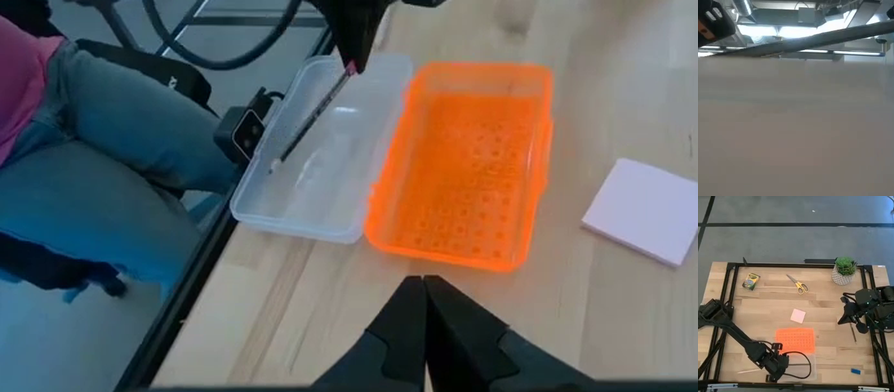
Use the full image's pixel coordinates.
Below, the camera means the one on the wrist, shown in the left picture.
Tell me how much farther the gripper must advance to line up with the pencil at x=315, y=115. Around 39.3 cm.
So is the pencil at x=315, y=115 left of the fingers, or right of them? Left.
